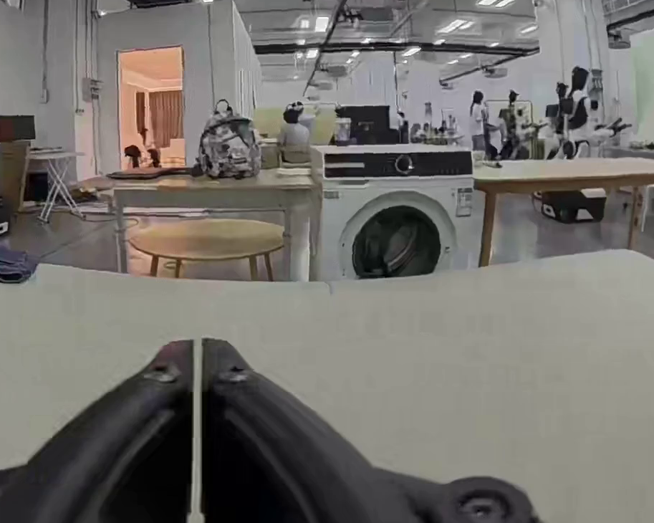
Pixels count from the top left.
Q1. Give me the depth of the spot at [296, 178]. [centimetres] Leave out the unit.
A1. 160.4

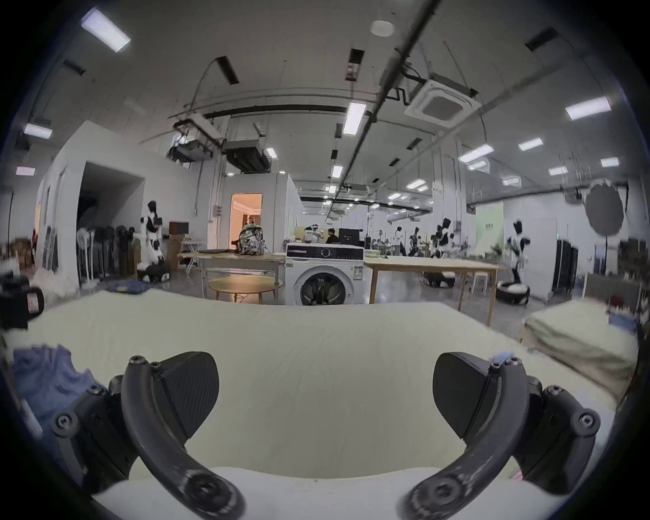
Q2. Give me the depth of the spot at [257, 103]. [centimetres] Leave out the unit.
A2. 423.7

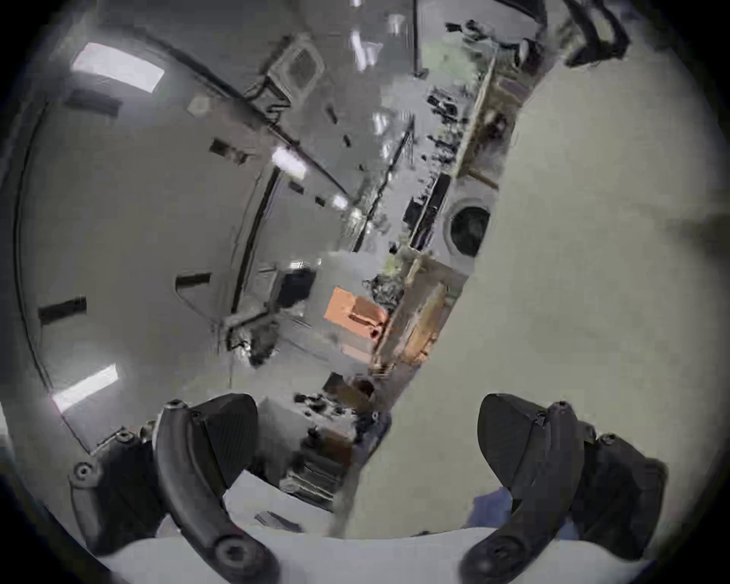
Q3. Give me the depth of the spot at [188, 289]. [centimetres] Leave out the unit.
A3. 429.5

